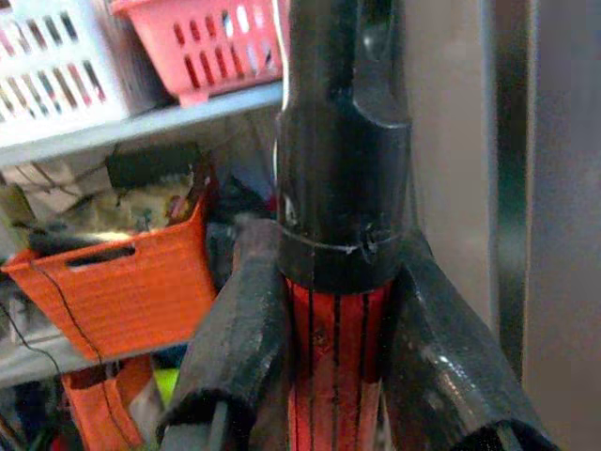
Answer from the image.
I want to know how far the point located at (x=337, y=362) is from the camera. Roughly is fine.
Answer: 7 cm
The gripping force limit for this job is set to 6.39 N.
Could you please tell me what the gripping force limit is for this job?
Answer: It is 6.39 N.
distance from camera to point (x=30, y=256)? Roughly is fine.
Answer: 60 cm
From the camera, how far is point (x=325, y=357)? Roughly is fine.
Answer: 7 cm
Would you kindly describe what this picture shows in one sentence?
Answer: A black and red cylindrical object stands upright between dark gripper fingers, with shelves of plastic baskets blurred in the background.
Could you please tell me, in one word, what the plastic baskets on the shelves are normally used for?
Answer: Storage
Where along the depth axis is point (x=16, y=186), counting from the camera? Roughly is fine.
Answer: 80 cm
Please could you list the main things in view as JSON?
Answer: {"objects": ["black and red cylindrical object", "dark gripper fingers", "white basket", "pink basket", "orange baskets", "shelves", "grey upright panel"]}
